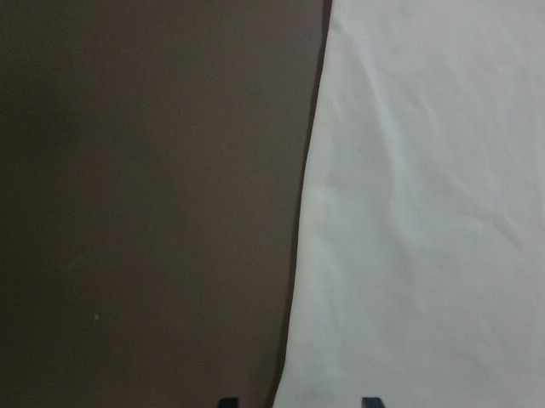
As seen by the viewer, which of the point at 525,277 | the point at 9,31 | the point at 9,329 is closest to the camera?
the point at 9,329

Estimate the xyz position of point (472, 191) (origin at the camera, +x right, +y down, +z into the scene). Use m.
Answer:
(0.099, -0.007, 0.196)

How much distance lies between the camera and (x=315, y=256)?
17.6 centimetres

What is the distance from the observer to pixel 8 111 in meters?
0.164

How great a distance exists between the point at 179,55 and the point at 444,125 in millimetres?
134

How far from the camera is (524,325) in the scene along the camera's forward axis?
18.9 centimetres

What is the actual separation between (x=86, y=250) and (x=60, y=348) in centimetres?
3.8

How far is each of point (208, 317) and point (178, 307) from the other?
0.042 ft

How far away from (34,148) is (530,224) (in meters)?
0.233

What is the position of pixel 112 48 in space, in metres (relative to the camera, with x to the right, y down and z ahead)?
(-0.071, -0.071, 0.176)

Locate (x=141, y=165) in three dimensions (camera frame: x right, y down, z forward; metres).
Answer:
(-0.056, -0.018, 0.170)

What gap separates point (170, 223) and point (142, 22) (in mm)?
94

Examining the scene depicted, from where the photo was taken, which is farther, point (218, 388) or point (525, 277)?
point (525, 277)

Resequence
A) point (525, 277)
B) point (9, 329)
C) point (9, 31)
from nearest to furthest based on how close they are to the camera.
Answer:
point (9, 329) < point (9, 31) < point (525, 277)

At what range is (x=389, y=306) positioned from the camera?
17.8 cm

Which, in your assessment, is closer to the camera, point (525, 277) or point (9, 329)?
point (9, 329)

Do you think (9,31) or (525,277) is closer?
(9,31)

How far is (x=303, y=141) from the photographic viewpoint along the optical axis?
0.608ft

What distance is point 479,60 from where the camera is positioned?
212 mm

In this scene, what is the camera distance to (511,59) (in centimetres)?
21.6

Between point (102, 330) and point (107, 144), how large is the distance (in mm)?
77

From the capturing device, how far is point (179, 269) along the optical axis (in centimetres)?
16.5

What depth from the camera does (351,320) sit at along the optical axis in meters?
0.174
